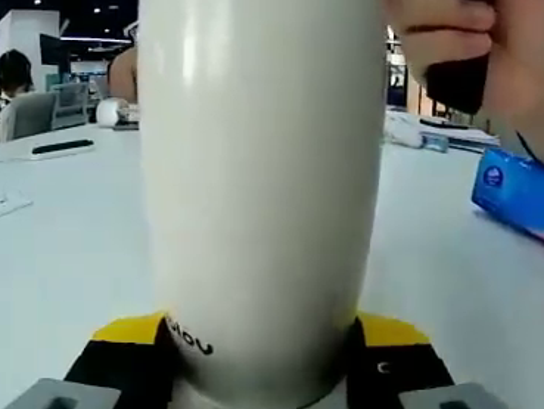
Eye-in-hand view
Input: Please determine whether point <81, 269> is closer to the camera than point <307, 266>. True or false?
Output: false
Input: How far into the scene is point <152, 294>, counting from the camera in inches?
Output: approx. 5.7 inches
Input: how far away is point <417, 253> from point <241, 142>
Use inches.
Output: approx. 6.5 inches
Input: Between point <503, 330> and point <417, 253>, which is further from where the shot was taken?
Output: point <417, 253>
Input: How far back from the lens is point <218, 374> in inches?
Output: approx. 3.2 inches
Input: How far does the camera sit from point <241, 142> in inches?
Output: approx. 2.2 inches
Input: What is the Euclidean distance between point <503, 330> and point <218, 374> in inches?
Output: approx. 4.9 inches
